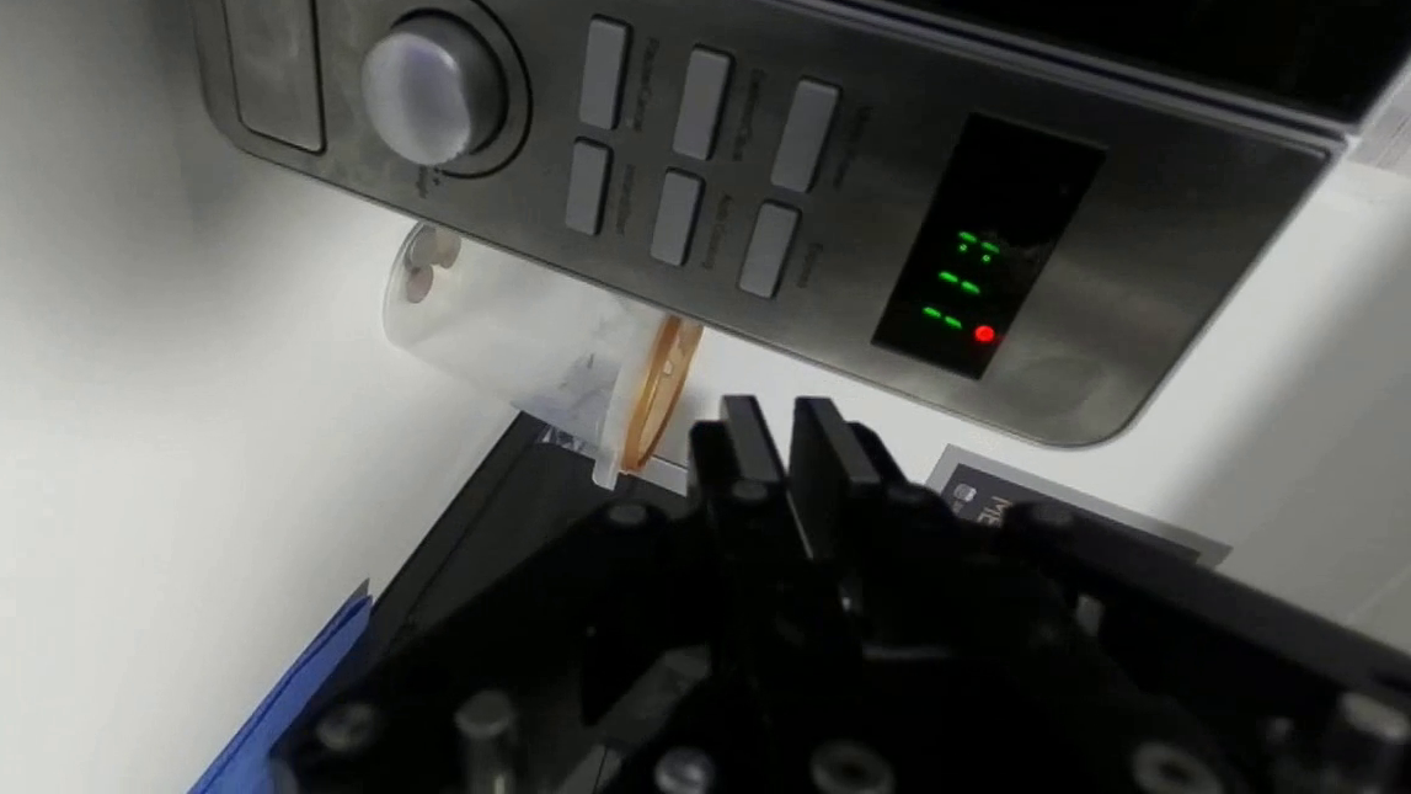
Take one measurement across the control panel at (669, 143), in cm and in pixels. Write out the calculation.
Actual size ≈ 24.0 cm
Opposite edges: (193, 16), (1227, 293)
Size in the image = sqrt((1227 - 193)^2 + (293 - 16)^2) = 1070 px
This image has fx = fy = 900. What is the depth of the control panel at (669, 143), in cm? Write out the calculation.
Distance from the camera = focal length * actual size / size in the image = 900 * 24.0 / 1070 = 20.2 cm
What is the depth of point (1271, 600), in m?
0.108
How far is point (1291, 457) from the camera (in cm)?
67.7
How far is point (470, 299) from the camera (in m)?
0.471
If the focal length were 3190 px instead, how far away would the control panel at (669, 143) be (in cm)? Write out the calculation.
Distance from the camera = focal length * actual size / size in the image = 3190 * 24.0 / 1070 = 71.6 cm
